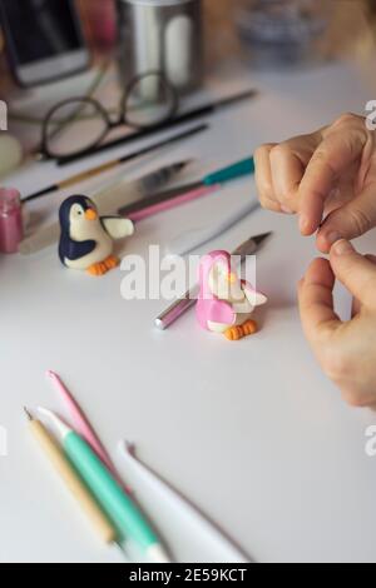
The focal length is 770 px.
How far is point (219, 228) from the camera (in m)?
0.670
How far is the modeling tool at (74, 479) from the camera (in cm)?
45.7
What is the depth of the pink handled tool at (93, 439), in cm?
49.8
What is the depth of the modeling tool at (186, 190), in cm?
72.2
